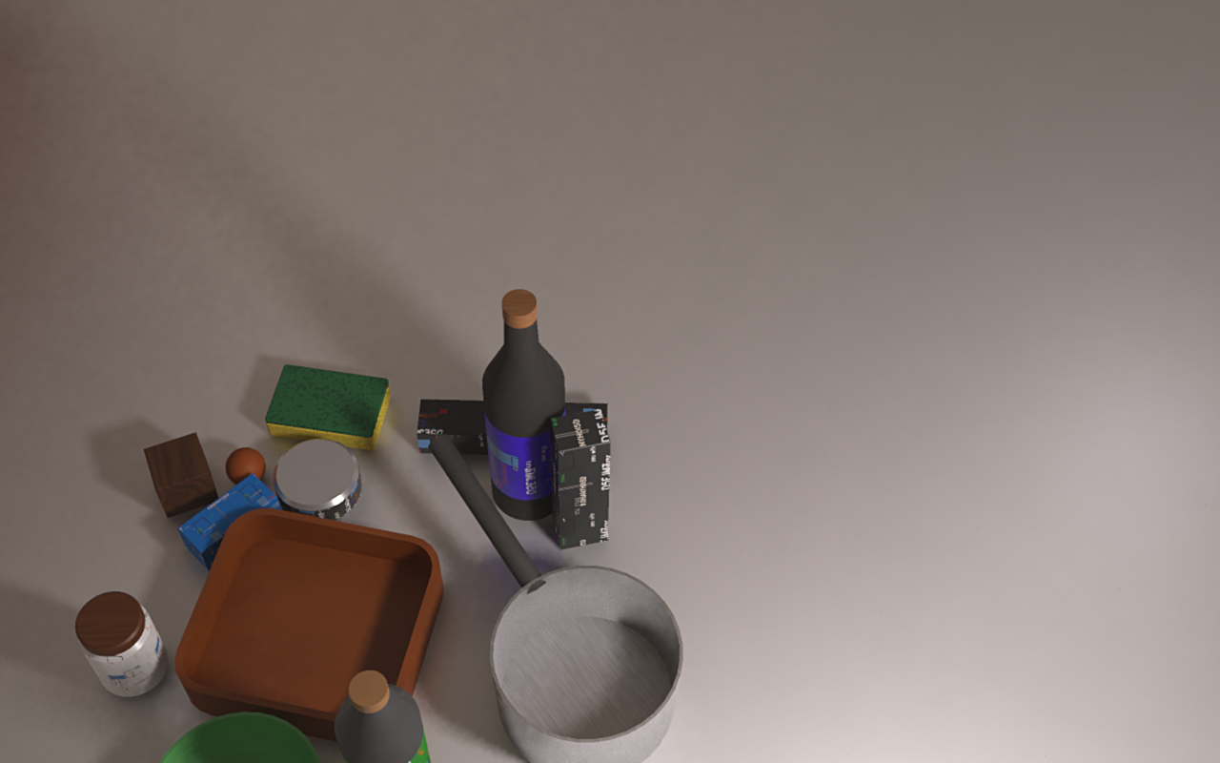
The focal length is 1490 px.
Going straight from the jar located at (121, 644) to the tray located at (307, 617) covers 18 centimetres.
Straight-line distance, the cube located at (181, 475) to the box located at (221, 516): 6 centimetres.
Point (673, 663) lies at a distance from point (39, 596) of about 61 centimetres.
The camera is separated from the cube located at (181, 475) by 146 centimetres.
The depth of the jar located at (121, 644) is 130 centimetres.
The tray located at (307, 617) has a depth from the camera of 142 centimetres.
Seen from the camera, the box located at (221, 516) lies at a depth of 145 centimetres.
When point (344, 720) and point (426, 721) are compared by camera distance, the farther is point (426, 721).
